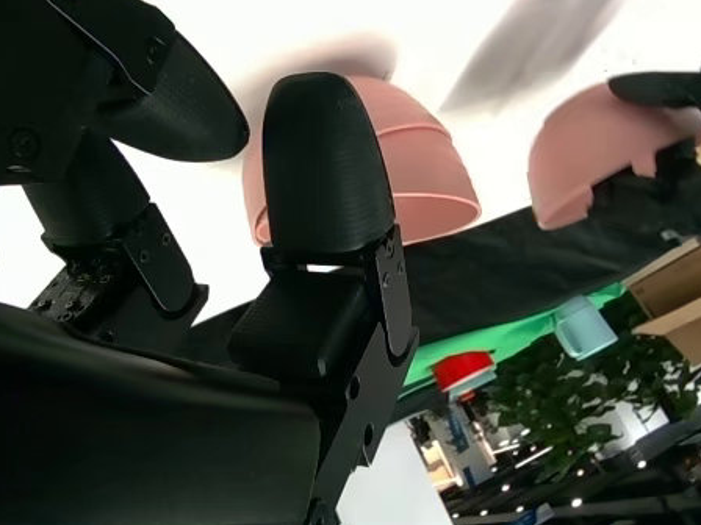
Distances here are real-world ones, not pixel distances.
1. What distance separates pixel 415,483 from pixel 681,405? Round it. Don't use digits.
Two hundred fifty-five centimetres.
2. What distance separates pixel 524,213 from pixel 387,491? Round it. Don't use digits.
One hundred thirty-four centimetres.
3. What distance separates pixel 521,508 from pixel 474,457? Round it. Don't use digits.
Seventy centimetres.
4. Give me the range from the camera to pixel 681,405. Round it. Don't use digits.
Three hundred eighty-four centimetres.
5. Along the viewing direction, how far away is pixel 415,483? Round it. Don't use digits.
Two hundred seven centimetres.
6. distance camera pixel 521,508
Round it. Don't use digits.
Five hundred centimetres.
